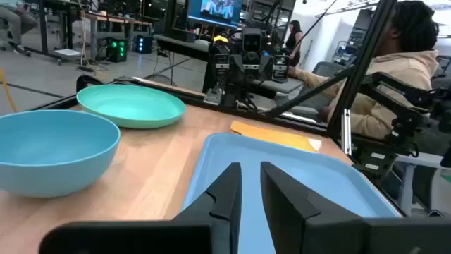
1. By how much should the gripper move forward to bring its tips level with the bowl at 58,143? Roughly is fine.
0.21 m
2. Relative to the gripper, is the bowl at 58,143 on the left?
Yes
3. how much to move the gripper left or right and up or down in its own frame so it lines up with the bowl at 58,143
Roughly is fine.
0.26 m to the left, 0.08 m down
